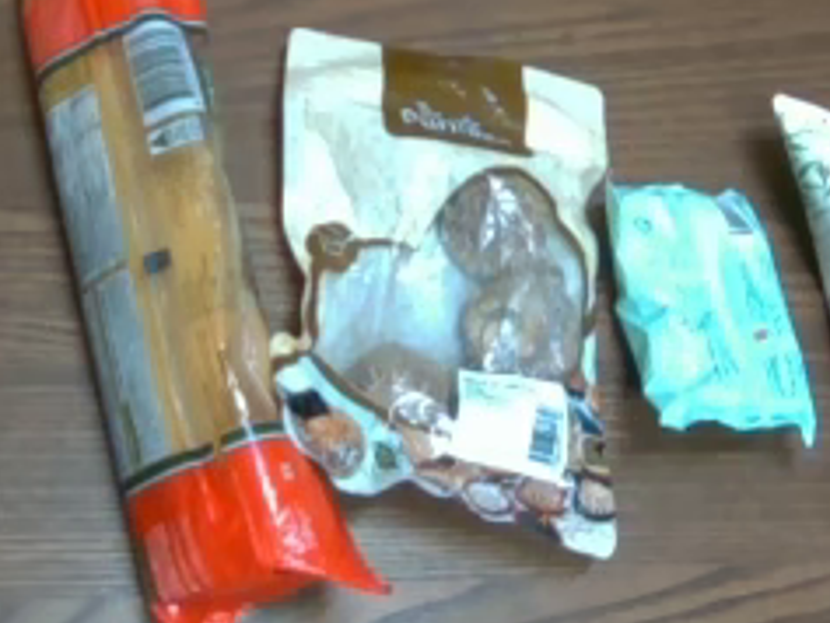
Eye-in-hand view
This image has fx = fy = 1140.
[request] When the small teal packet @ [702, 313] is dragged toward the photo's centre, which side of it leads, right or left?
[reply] left
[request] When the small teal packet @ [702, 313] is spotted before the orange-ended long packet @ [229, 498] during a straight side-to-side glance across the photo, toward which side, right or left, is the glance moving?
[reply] left
